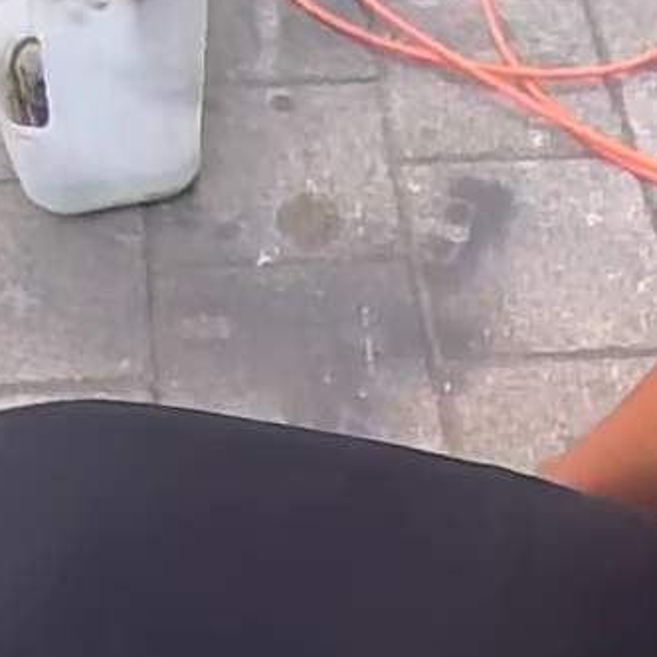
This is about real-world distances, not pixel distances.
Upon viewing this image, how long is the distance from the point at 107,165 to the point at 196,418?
27.62 inches

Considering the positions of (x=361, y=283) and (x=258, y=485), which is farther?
(x=361, y=283)

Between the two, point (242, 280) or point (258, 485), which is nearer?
point (258, 485)

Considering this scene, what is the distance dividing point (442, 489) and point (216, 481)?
3.32 inches

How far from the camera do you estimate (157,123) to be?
3.423ft

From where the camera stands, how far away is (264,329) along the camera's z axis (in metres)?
1.047

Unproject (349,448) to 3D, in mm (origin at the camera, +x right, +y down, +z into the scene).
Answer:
(7, 44, 406)

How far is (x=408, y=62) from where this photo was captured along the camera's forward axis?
49.75 inches

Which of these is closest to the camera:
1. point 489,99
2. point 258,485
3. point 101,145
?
point 258,485

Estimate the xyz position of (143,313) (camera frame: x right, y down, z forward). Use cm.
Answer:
(-17.1, -1.2, 104.2)

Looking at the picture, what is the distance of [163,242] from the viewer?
1.096 metres

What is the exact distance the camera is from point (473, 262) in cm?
112.3

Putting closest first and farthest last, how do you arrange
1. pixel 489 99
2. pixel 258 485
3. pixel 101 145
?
pixel 258 485 → pixel 101 145 → pixel 489 99

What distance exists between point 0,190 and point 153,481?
803 millimetres

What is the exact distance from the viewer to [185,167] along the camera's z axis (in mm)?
1098

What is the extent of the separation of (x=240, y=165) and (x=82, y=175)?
0.177m

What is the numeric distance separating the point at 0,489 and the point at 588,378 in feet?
2.553

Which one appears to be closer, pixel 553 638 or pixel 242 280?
pixel 553 638

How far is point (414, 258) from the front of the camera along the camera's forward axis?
44.06 inches

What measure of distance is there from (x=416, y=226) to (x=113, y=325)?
31.4cm

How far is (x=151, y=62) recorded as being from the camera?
99.1 cm

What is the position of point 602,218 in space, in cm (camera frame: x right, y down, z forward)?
(27.1, -10.5, 116.7)

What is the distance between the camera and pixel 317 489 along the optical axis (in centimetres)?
38.6
